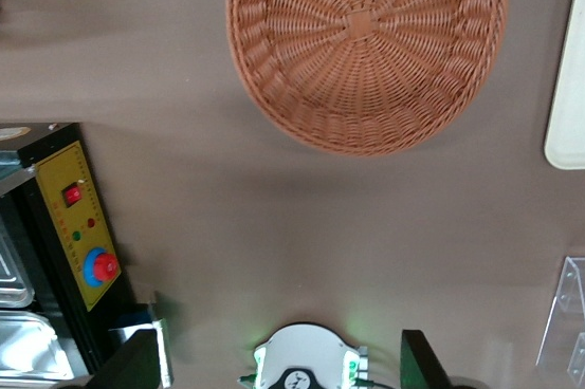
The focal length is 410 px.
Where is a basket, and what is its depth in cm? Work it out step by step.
Pixel: (366, 40)
Opposite edges: (232, 50), (497, 50)
Size in the image = 497 - 232 = 265 px
True size: about 28.4 cm
Distance from the camera = focal length * true size / size in the image = 410 * 28.4 / 265 = 43.9 cm
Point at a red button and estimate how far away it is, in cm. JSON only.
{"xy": [105, 266], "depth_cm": 60.9}
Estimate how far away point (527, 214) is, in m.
0.57
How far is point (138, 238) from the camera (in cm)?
65.9
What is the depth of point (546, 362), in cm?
69.8
